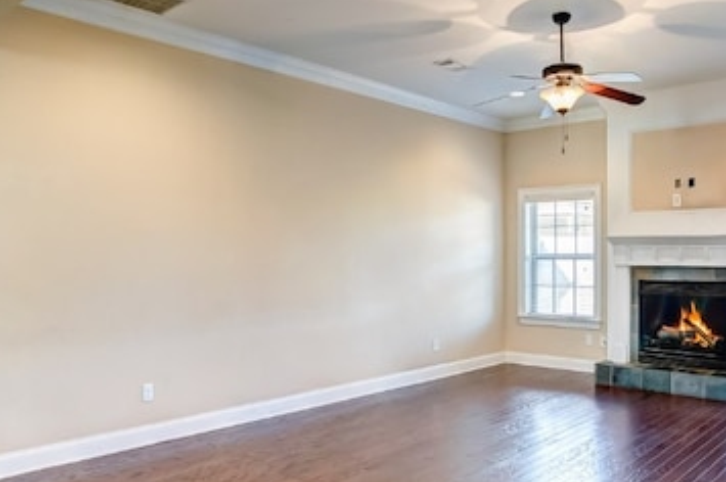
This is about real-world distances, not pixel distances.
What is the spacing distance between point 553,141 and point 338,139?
9.95 feet

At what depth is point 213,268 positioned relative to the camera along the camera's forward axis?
528 centimetres

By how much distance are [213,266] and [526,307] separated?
4.36m

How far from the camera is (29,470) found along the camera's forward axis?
14.0ft

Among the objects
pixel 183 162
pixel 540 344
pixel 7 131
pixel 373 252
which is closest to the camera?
pixel 7 131

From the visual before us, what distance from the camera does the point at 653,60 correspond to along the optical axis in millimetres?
5649

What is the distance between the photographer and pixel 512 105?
24.5 feet

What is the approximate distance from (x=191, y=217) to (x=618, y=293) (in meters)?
4.64

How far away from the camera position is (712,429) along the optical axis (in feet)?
16.4

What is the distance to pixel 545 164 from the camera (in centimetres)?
799

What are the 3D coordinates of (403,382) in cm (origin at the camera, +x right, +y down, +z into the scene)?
(44, 150, 683)

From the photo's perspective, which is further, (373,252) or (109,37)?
(373,252)

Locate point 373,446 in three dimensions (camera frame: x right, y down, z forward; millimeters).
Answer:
(82, 1495, 4709)

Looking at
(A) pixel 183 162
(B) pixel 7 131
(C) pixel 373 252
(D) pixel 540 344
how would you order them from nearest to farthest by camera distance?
(B) pixel 7 131 < (A) pixel 183 162 < (C) pixel 373 252 < (D) pixel 540 344

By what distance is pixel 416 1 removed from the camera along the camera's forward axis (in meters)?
4.40

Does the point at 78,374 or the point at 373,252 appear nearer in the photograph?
the point at 78,374

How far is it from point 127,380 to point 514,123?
558 cm

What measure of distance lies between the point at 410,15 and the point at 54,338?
3.28 metres

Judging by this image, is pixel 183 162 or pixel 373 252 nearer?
pixel 183 162

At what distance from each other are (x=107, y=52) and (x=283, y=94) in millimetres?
1554

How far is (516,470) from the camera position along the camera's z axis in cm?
410

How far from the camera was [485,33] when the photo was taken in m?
5.00

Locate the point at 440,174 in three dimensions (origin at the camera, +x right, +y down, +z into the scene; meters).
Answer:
(0.90, -0.75, 7.41)
